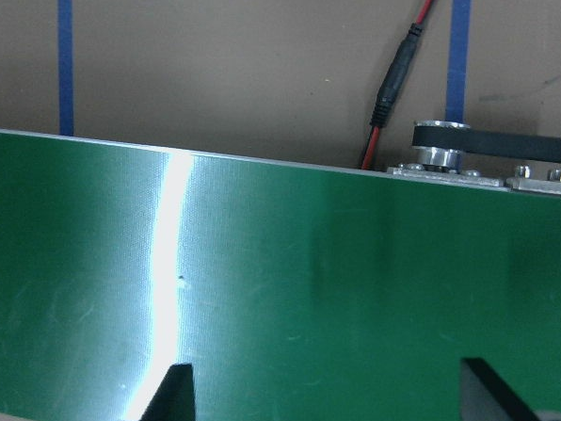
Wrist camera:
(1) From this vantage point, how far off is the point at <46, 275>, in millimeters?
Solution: I'd say 228 millimeters.
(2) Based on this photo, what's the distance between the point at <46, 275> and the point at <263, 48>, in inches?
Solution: Estimated: 6.9 inches.
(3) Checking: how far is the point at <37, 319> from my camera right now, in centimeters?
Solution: The depth is 23.1 centimeters.
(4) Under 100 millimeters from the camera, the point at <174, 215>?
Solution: no
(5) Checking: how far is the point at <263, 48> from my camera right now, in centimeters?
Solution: Around 26.2 centimeters.
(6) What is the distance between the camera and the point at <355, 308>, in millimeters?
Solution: I'd say 200 millimeters.
